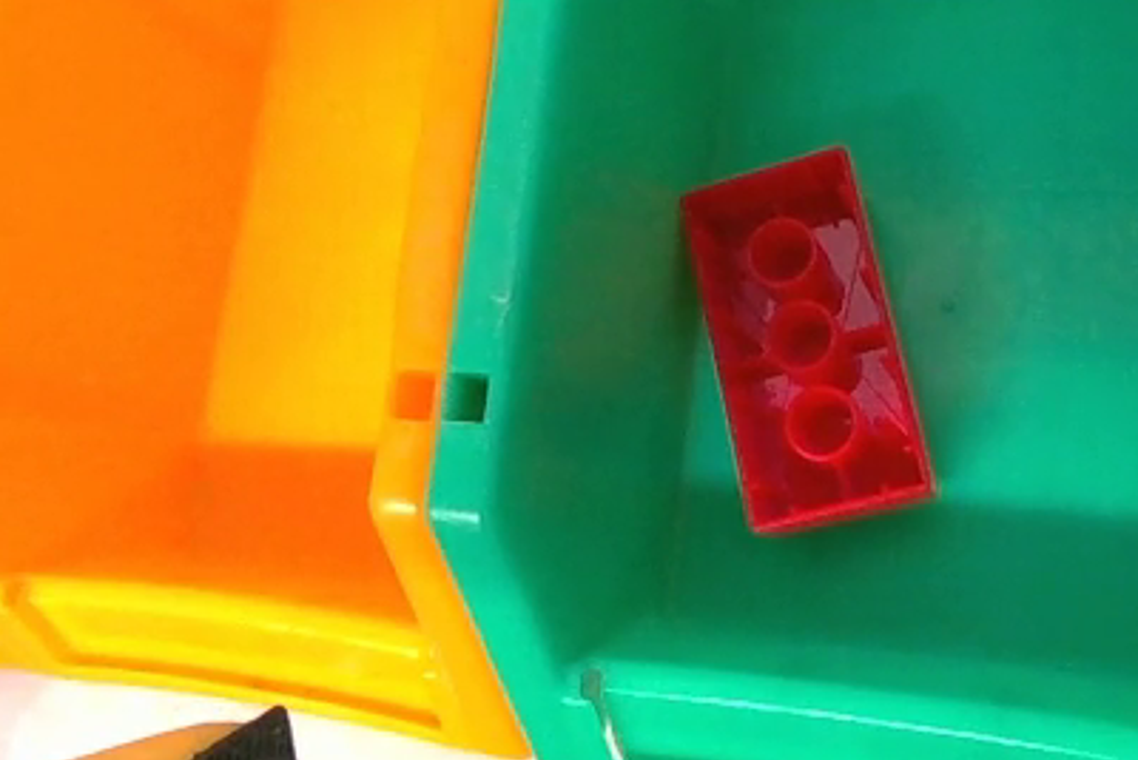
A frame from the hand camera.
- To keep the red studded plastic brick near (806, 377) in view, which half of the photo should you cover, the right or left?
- left
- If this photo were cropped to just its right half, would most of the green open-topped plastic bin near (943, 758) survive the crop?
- yes
